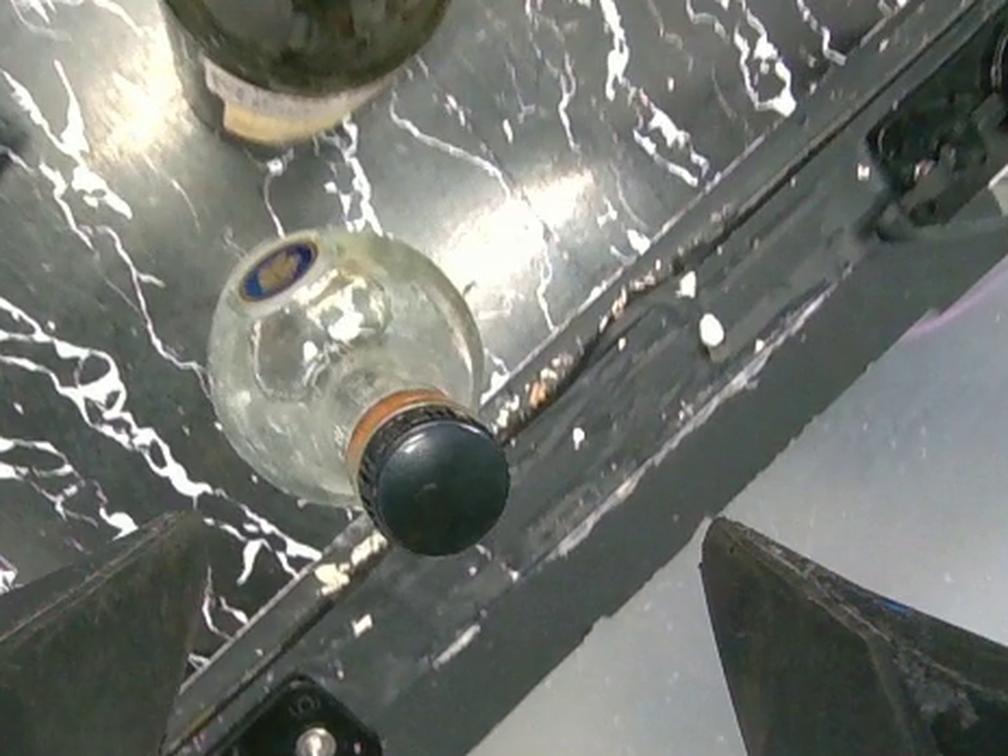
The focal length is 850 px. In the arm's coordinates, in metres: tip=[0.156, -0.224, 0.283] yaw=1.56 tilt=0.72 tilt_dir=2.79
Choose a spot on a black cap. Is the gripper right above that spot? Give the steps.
Black cap: pixel (433, 472)
Spot straight below the gripper: (436, 515)
Error right in the picture ≈ -0.001 m
Error up in the picture ≈ 0.009 m
Picture right, in the arm's axes = (cos(yaw), sin(yaw)) = (cos(1.56), sin(1.56)) = (0.011, 1.000)
Picture up, in the arm's axes = (-sin(yaw), cos(yaw)) = (-1.000, 0.011)
Move = error right · picture right + error up · picture up = -0.001 · (0.011, 1.000) + 0.009 · (-1.000, 0.011) = (-0.009, -0.001) m
Target = tip + move = (0.156, -0.224) + (-0.009, -0.001) = (0.147, -0.225) m
Distance to move = √((-0.009)² + (-0.001)²) = 0.009 m
Lined up (within 0.02 m)? 0.009 < 0.02, so yes
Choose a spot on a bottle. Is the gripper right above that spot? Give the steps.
Bottle: pixel (298, 5)
Spot straight below the gripper: (436, 515)
Error right in the picture ≈ -0.018 m
Error up in the picture ≈ 0.100 m
Picture right, in the arm's axes = (cos(yaw), sin(yaw)) = (cos(1.56), sin(1.56)) = (0.011, 1.000)
Picture up, in the arm's axes = (-sin(yaw), cos(yaw)) = (-1.000, 0.011)
Move = error right · picture right + error up · picture up = -0.018 · (0.011, 1.000) + 0.100 · (-1.000, 0.011) = (-0.100, -0.017) m
Target = tip + move = (0.156, -0.224) + (-0.100, -0.017) = (0.056, -0.241) m
Distance to move = √((-0.100)² + (-0.017)²) = 0.101 m
Lined up (within 0.02 m)? 0.101 ≥ 0.02, so no
